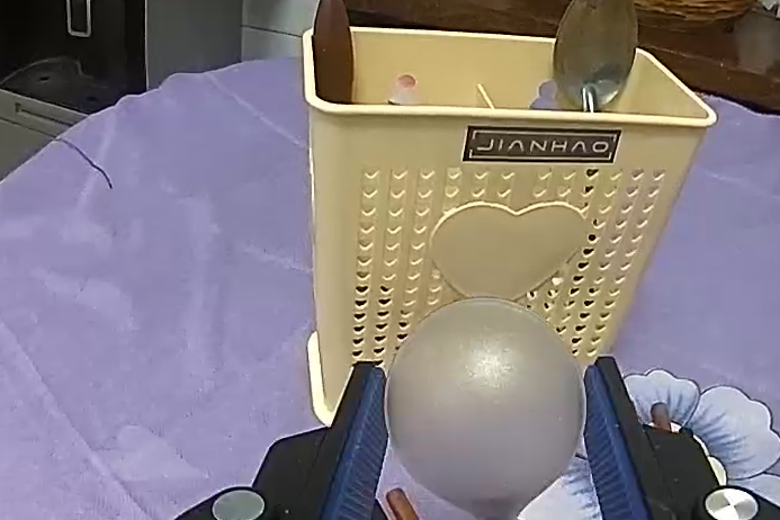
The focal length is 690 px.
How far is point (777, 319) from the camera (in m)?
0.386
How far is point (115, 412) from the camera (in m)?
0.260
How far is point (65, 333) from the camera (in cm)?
28.8
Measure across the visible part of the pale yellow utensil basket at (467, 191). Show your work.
True size ≈ 12.8 cm
Opposite edges: (314, 225), (666, 217)
Size in pixels = sqrt((666 - 314)^2 + (225 - 217)^2) = 352 px
